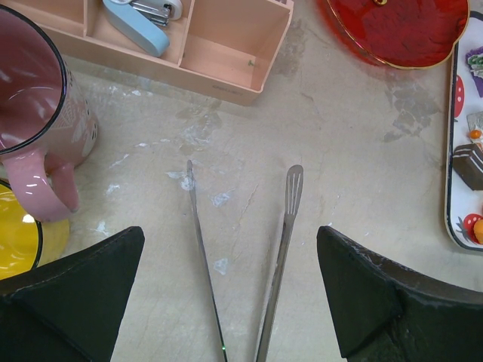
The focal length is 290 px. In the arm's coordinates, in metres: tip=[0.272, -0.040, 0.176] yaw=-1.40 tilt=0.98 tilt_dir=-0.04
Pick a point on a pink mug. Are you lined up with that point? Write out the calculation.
Pink mug: at (66, 130)
Spot straight below the gripper: (187, 225)
Offset right in the image ~ -0.093 m
Offset up in the image ~ 0.063 m
Image right, in the arm's axes = (cos(yaw), sin(yaw)) = (cos(-1.40), sin(-1.40)) = (0.170, -0.985)
Image up, in the arm's axes = (-sin(yaw), cos(yaw)) = (0.985, 0.170)
Move = offset right * image right + offset up * image up = -0.093 * (0.170, -0.985) + 0.063 * (0.985, 0.170) = (0.046, 0.102) m
Goal = tip + move = (0.272, -0.040) + (0.046, 0.102) = (0.318, 0.062) m
Distance to move = sqrt(0.046**2 + 0.102**2) = 0.112 m
Lined up (within 0.02 m)? 0.112 >= 0.02, so no
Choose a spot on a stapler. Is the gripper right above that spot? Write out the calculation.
Stapler: at (136, 18)
Spot straight below the gripper: (187, 225)
Offset right in the image ~ -0.057 m
Offset up in the image ~ 0.176 m
Image right, in the arm's axes = (cos(yaw), sin(yaw)) = (cos(-1.40), sin(-1.40)) = (0.170, -0.985)
Image up, in the arm's axes = (-sin(yaw), cos(yaw)) = (0.985, 0.170)
Move = offset right * image right + offset up * image up = -0.057 * (0.170, -0.985) + 0.176 * (0.985, 0.170) = (0.164, 0.086) m
Goal = tip + move = (0.272, -0.040) + (0.164, 0.086) = (0.436, 0.046) m
Distance to move = sqrt(0.164**2 + 0.086**2) = 0.185 m
Lined up (within 0.02 m)? 0.185 >= 0.02, so no
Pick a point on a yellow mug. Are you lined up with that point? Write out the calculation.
Yellow mug: at (31, 244)
Spot straight below the gripper: (187, 225)
Offset right in the image ~ -0.135 m
Offset up in the image ~ -0.016 m
Image right, in the arm's axes = (cos(yaw), sin(yaw)) = (cos(-1.40), sin(-1.40)) = (0.170, -0.985)
Image up, in the arm's axes = (-sin(yaw), cos(yaw)) = (0.985, 0.170)
Move = offset right * image right + offset up * image up = -0.135 * (0.170, -0.985) + (-0.016) * (0.985, 0.170) = (-0.039, 0.130) m
Goal = tip + move = (0.272, -0.040) + (-0.039, 0.130) = (0.233, 0.090) m
Distance to move = sqrt((-0.039)**2 + 0.130**2) = 0.136 m
Lined up (within 0.02 m)? 0.136 >= 0.02, so no
